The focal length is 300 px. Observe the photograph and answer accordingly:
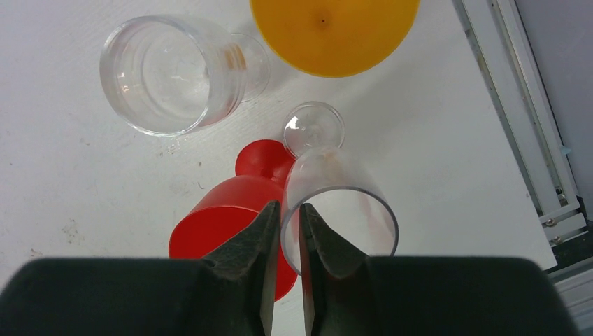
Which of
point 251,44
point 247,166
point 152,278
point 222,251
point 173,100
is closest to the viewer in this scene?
point 152,278

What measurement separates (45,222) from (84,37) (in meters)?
0.24

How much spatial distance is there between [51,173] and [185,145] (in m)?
0.17

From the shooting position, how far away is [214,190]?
215 mm

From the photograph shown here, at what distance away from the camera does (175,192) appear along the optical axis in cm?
36.6

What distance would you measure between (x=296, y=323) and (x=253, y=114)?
0.30m

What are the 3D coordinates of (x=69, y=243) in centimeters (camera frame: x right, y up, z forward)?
(-29.6, -10.1, 39.5)

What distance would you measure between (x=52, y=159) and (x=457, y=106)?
1.533 ft

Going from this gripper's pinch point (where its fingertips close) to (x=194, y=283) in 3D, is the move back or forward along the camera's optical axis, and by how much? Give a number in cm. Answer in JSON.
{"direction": "back", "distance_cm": 11.3}

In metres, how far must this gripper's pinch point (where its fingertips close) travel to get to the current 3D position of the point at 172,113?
0.08

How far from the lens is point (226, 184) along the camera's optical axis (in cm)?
22.0

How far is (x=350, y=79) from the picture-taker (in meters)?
0.32

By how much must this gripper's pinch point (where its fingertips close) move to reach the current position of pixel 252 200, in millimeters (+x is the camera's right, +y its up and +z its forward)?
(-23, -3, 42)

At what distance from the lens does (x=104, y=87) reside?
14.8cm

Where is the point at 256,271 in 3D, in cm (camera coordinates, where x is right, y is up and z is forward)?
(-0.9, -2.4, 7.1)

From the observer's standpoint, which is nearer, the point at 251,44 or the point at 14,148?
the point at 251,44

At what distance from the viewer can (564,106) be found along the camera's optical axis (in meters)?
0.34

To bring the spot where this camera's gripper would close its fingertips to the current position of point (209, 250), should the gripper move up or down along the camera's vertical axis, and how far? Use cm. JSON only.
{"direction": "down", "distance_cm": 3.6}

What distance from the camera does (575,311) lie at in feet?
1.32

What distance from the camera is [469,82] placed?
0.31m

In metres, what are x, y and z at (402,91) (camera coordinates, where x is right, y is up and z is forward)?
(0.114, 0.080, 0.319)

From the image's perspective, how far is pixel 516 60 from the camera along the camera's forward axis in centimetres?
32.1

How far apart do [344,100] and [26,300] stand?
31.6cm

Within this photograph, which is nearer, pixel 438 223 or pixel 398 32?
pixel 398 32

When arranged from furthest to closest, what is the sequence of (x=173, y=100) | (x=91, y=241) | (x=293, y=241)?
(x=91, y=241) > (x=173, y=100) > (x=293, y=241)

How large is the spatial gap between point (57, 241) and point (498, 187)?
0.56 meters

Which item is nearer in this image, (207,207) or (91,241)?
(207,207)
